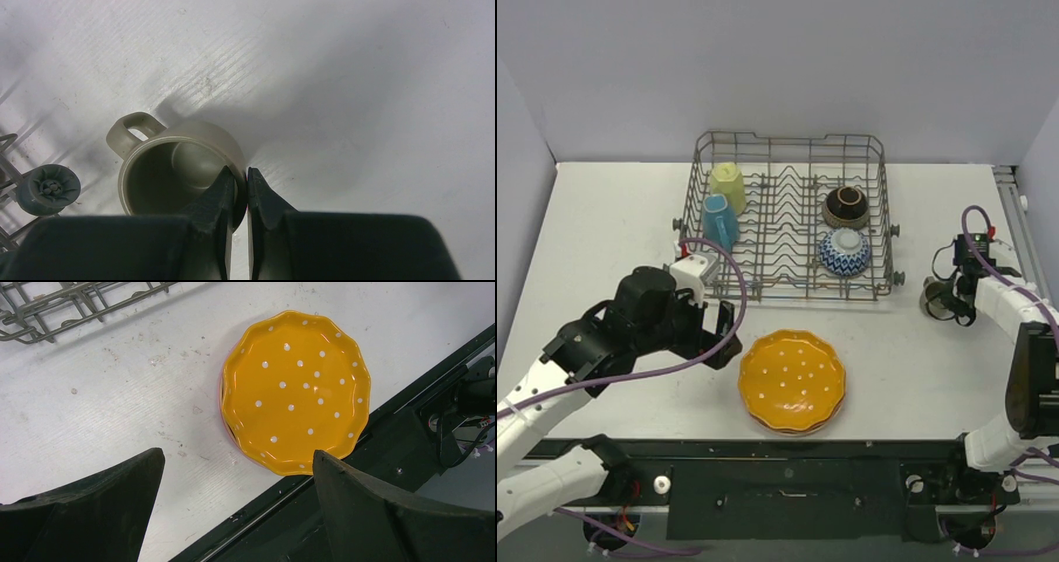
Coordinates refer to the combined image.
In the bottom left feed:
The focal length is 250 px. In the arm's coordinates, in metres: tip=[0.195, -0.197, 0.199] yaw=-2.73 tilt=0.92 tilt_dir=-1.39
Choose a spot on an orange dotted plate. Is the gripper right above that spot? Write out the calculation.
Orange dotted plate: at (296, 391)
Where the gripper would land: (202, 438)
Offset right in the picture ≈ 0.110 m
Offset up in the picture ≈ 0.059 m
Picture right, in the arm's axes = (cos(yaw), sin(yaw)) = (cos(-2.73), sin(-2.73)) = (-0.916, -0.400)
Picture up, in the arm's axes = (-sin(yaw), cos(yaw)) = (0.400, -0.916)
Move = offset right · picture right + offset up · picture up = 0.110 · (-0.916, -0.400) + 0.059 · (0.400, -0.916) = (-0.077, -0.098) m
New position = tip + move = (0.195, -0.197) + (-0.077, -0.098) = (0.118, -0.295) m
Distance to move = √((-0.077)² + (-0.098)²) = 0.125 m
Lined up (within 0.02 m)? 0.125 ≥ 0.02, so no
